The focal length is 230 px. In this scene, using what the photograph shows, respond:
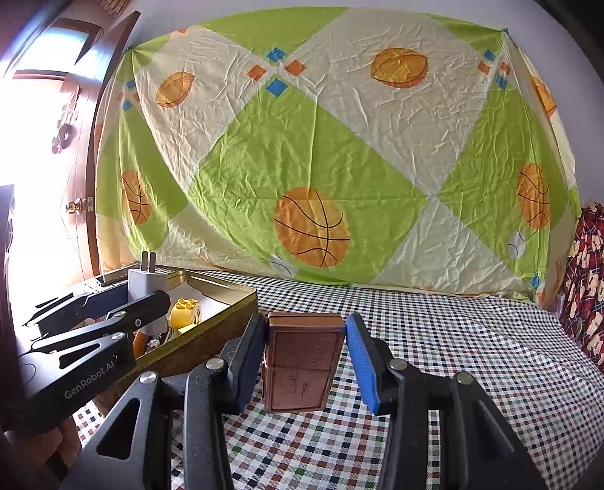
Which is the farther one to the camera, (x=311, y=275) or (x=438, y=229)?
(x=311, y=275)

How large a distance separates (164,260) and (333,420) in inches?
22.60

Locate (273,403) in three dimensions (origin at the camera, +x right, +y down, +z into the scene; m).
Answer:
(-0.020, 0.090, 0.124)

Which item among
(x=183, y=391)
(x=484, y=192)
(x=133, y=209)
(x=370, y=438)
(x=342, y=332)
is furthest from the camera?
(x=133, y=209)

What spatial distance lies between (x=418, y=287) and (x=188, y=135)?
63.3 cm

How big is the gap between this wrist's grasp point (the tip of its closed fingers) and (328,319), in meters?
0.014

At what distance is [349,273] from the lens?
0.470 m

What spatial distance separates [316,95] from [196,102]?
0.296m

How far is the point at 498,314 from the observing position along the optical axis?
0.333 m

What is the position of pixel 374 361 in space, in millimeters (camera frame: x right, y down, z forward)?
(26, 38, 78)

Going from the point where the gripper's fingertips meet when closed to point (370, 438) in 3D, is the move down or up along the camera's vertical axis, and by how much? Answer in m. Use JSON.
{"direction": "down", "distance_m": 0.119}

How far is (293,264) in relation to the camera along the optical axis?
0.492 meters

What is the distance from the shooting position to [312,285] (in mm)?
506

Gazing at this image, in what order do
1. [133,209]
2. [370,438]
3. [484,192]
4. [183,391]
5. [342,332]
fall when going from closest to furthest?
[183,391], [342,332], [370,438], [484,192], [133,209]

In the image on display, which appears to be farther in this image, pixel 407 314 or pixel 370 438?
pixel 407 314

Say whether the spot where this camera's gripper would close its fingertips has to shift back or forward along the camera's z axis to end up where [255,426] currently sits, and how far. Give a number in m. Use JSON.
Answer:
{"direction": "forward", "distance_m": 0.036}

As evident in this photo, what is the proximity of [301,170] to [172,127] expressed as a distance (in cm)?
36.8

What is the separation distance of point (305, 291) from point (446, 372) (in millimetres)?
312

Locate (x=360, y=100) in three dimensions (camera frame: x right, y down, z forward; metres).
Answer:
(0.111, -0.319, 0.376)

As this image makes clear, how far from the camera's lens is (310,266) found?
482 millimetres

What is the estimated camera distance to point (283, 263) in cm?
50.4

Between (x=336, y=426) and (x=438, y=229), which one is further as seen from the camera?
(x=438, y=229)

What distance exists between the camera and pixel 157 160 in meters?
0.500

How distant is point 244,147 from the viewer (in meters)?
0.435

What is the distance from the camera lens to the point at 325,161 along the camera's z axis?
1.373ft

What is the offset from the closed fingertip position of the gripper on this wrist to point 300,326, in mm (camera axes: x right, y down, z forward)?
(-3, -3, -14)

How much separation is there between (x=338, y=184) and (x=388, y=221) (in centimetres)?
11.9
